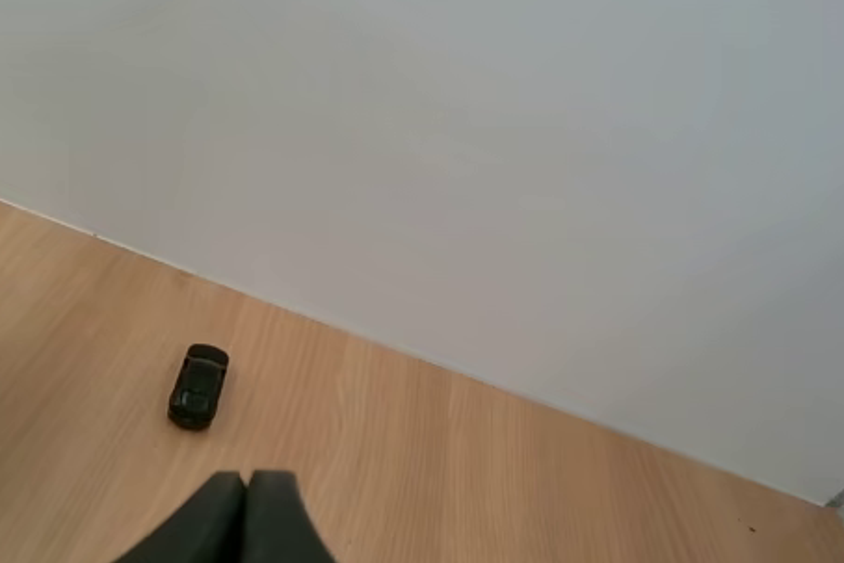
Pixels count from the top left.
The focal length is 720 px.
To pick up the car located at (201, 385), how wide is it across? I need it in m. Number only. 0.03
Give the depth of the car located at (201, 385) relative to the camera. I need it in m. Number only. 0.43
